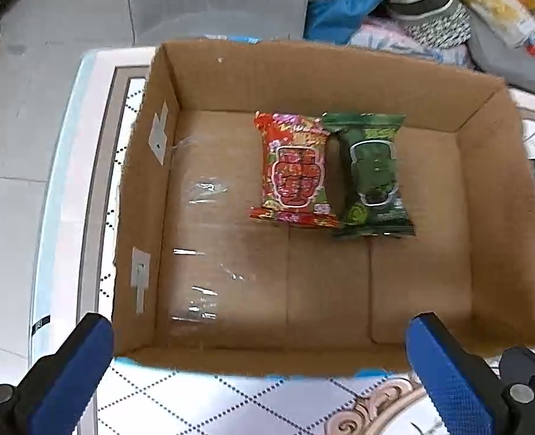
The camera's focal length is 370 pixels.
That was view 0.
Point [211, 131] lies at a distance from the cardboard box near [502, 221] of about 30.8 cm.
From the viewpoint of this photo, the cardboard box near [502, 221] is 30.5 cm away.
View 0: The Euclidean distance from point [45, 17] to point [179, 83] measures 150.7 cm.
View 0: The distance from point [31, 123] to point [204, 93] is 114.8 cm.
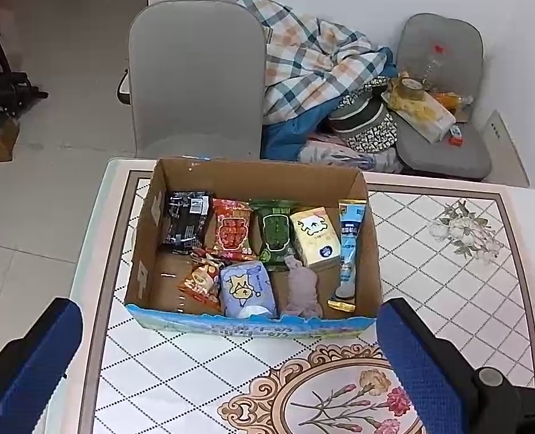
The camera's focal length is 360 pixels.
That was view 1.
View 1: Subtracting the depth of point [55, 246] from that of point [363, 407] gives -82.9 cm.
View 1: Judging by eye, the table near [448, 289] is 60.1 cm from the camera.
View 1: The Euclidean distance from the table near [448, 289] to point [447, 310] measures 4.2 cm.
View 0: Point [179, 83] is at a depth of 32.6 cm.
